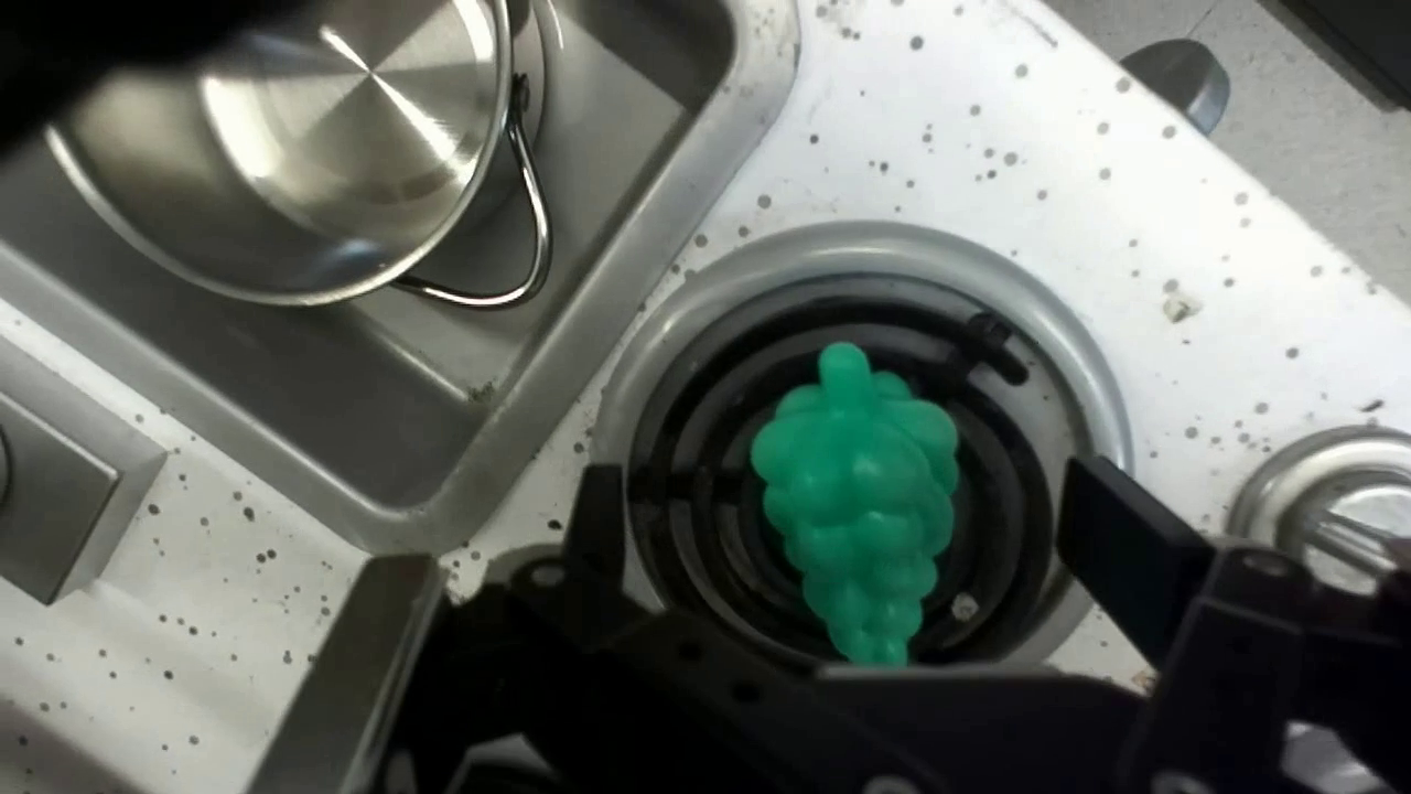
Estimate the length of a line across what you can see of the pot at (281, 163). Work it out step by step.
Physical size: about 12.5 cm
Edges: (55, 154), (531, 154)
Size in pixels = 531 - 55 = 476 px
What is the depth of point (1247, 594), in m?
0.103
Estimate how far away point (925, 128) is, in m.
0.183
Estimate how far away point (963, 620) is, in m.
0.190
